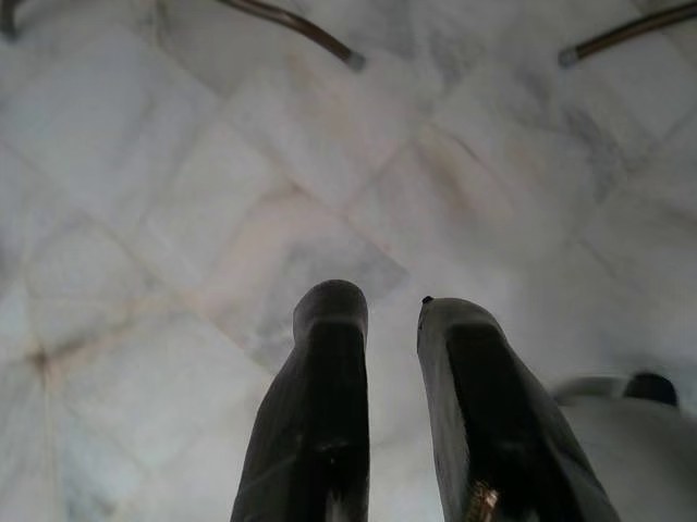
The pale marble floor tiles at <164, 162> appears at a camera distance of 29.5 inches.
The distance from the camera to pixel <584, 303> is 24.7 inches.
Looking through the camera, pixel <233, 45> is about 30.4 inches away.
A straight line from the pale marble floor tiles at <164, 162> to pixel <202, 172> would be 3.2 inches long.
